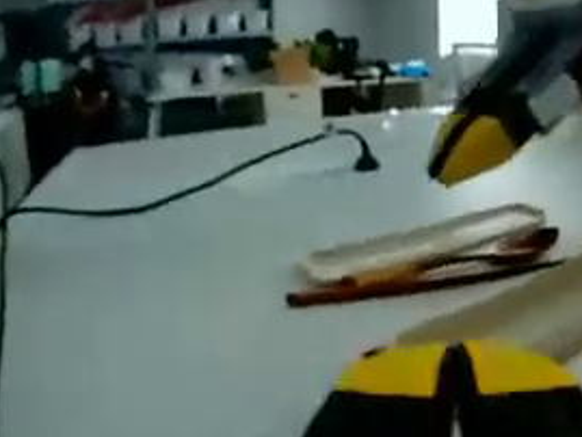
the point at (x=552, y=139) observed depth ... 29 inches.
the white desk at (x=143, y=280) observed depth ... 15 inches.
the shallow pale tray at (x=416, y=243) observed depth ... 15 inches.
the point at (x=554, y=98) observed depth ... 9 inches.
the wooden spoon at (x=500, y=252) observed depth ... 13 inches.
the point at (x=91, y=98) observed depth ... 158 inches.
